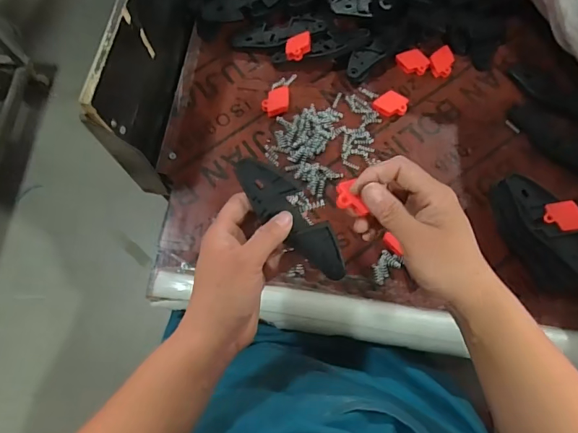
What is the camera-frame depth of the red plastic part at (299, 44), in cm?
54.2
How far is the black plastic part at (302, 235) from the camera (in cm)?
34.9
